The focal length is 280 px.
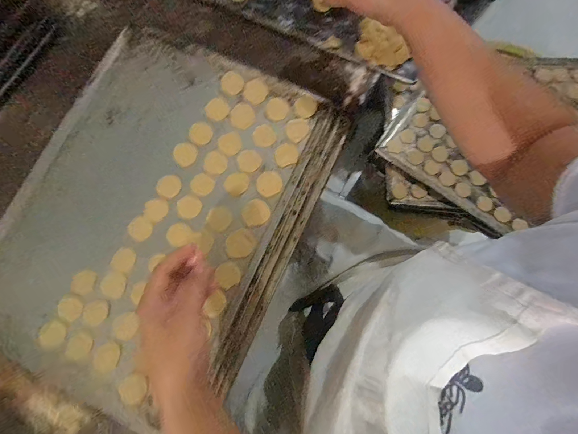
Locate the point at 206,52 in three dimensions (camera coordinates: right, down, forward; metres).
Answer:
(-0.119, -0.238, 0.411)

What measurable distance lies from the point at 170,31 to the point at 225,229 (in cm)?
31.2

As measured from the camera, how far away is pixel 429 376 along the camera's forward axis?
0.197 m

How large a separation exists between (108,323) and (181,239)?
133 mm

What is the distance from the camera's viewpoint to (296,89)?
394 millimetres

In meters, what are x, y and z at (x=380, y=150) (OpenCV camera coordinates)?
(0.187, -0.135, 0.581)

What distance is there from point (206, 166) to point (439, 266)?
298 millimetres

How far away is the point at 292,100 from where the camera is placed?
0.391 m

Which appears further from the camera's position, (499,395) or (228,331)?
(228,331)

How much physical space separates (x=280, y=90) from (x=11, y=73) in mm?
411

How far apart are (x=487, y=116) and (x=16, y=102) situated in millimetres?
648

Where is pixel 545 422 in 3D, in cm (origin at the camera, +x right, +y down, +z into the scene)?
(13.5, 10.9, 15.0)

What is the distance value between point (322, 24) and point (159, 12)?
25.0 centimetres

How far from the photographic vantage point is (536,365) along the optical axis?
162 mm

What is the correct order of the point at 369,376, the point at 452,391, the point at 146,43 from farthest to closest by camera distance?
the point at 146,43
the point at 369,376
the point at 452,391

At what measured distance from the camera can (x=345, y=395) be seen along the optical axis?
0.774 feet

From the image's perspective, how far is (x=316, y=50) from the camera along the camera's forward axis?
16.78 inches

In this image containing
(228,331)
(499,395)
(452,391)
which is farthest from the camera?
(228,331)

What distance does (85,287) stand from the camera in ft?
1.165

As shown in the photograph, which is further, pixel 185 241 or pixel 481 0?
pixel 481 0

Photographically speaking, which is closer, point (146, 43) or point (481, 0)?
point (146, 43)

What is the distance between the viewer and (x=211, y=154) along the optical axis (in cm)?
38.3

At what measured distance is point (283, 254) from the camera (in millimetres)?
359
